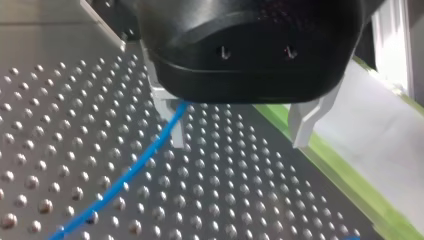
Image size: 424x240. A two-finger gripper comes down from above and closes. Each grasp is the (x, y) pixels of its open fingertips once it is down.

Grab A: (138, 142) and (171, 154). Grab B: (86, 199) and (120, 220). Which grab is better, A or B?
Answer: A

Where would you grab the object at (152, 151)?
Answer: [[131, 151], [160, 168]]

